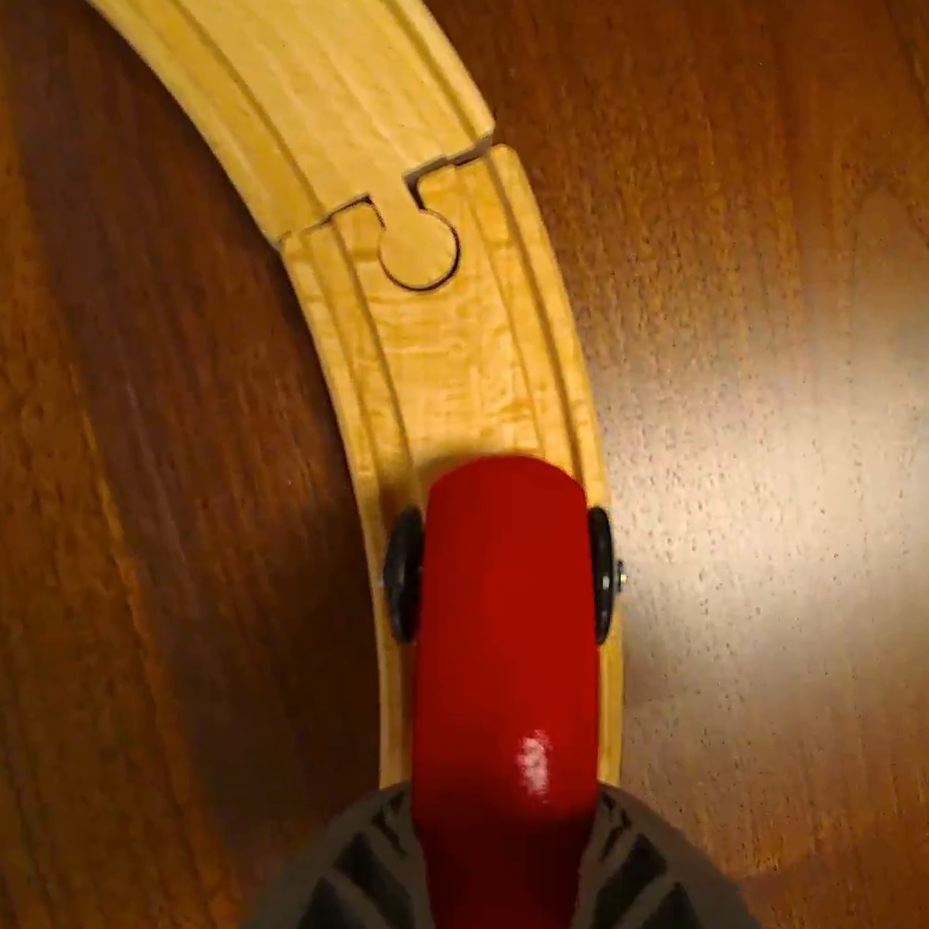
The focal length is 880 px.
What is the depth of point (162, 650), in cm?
15.0
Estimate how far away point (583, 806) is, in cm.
11.0
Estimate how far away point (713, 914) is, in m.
0.086
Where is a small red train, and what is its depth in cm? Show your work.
Location: (501, 627)
Edge pixels: (412, 761), (598, 743)
Apparent size = sqrt((598 - 412)^2 + (761 - 743)^2) = 187 px
Real size: about 2.4 cm
Distance from the camera = focal length * real size / apparent size = 880 * 2.4 / 187 = 11.3 cm
